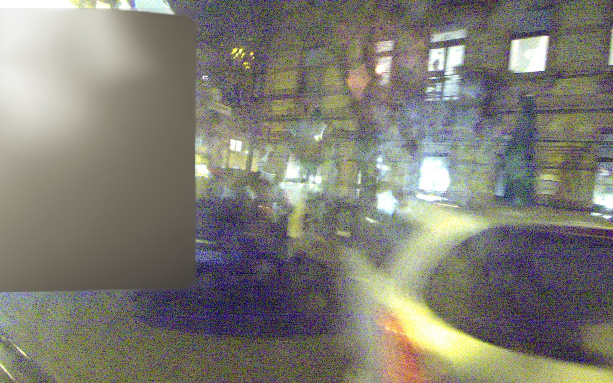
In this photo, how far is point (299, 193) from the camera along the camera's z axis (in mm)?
8635

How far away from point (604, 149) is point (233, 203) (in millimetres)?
10958

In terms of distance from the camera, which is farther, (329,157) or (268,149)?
(268,149)

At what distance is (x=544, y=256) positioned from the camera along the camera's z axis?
1.24 m

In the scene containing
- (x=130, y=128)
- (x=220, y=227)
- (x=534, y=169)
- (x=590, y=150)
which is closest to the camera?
(x=220, y=227)

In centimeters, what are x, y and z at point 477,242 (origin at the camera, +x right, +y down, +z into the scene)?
(73, 18, 135)

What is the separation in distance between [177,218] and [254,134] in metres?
12.7

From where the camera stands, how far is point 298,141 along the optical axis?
13.9m

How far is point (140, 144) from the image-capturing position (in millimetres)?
31688

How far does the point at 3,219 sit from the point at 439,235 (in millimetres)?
7342

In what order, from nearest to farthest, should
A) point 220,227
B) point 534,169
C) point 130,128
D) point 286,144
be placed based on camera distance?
point 220,227
point 534,169
point 286,144
point 130,128

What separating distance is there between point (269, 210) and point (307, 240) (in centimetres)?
523

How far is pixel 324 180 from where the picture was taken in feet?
42.7

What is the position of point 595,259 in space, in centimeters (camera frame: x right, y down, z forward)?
(117, 23, 128)

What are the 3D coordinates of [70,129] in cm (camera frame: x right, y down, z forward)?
(-2204, -632, 2924)

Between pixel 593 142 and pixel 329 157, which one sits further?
pixel 329 157

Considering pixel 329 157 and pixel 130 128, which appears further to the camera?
pixel 130 128

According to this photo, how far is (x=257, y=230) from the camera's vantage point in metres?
3.23

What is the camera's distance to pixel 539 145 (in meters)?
9.23

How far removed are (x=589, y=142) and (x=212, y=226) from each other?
30.8 ft

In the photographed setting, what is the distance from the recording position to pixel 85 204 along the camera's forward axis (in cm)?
438

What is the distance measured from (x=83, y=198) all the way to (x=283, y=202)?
9.93 ft

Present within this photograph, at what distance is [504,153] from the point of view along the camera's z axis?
9894 mm
